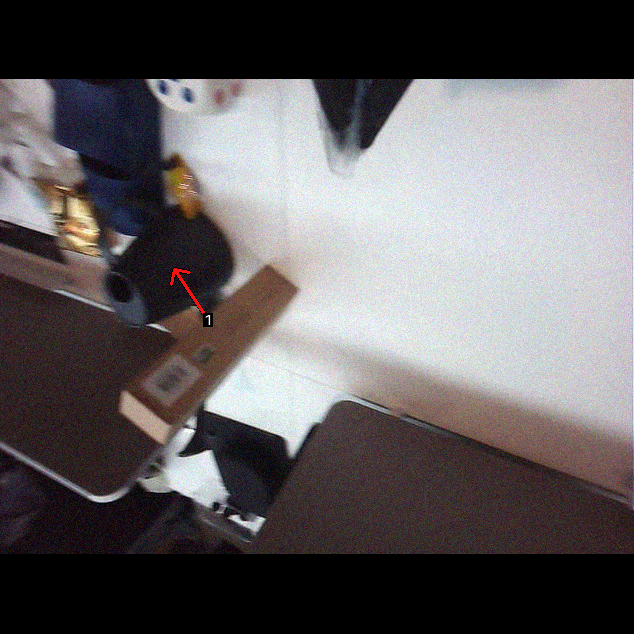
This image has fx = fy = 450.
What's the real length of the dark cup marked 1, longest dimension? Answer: 192 mm, roughly.
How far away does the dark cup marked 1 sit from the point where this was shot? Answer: Its depth is about 629 mm.
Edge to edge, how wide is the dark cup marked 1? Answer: Best guess: 126 mm.
